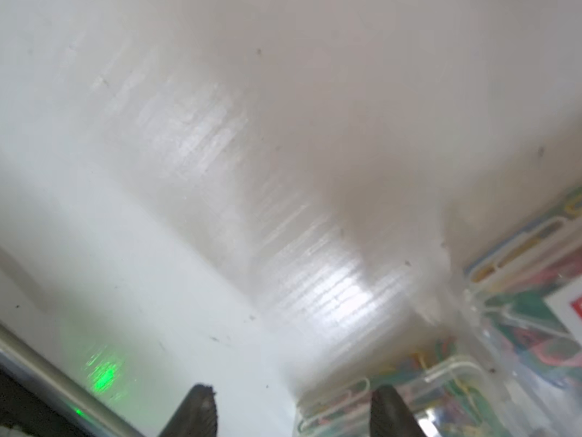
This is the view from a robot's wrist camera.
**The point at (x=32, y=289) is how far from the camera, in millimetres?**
133 mm

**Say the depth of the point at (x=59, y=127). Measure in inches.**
4.3 in

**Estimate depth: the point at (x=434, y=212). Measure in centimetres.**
10.5 cm

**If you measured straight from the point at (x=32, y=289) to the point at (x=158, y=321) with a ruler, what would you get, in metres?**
0.047 m

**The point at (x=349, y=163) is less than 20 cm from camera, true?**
Yes

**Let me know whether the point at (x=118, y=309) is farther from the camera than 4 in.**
Yes

